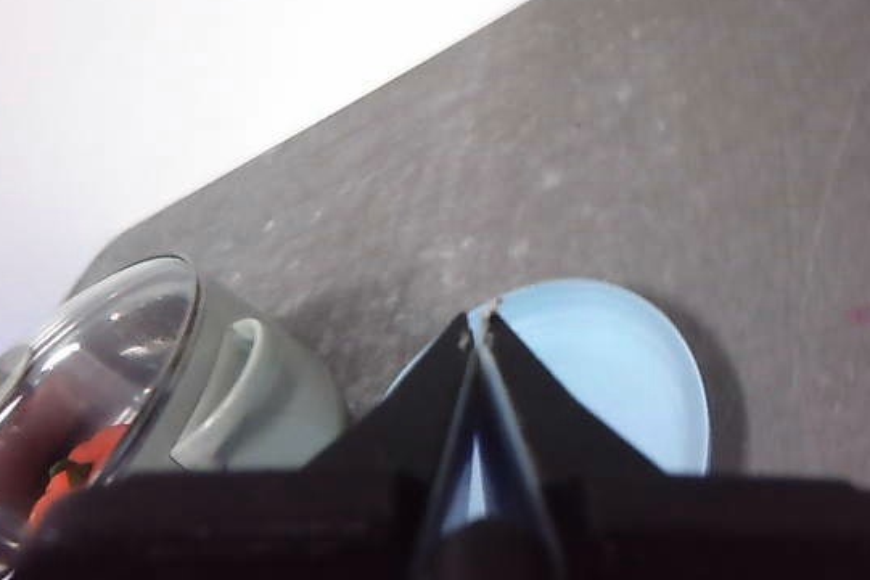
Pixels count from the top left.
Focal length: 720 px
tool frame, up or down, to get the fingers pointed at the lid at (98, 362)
down
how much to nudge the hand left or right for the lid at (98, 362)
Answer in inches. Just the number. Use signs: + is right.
-9.5
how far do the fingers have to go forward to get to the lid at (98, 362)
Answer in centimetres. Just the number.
27.9
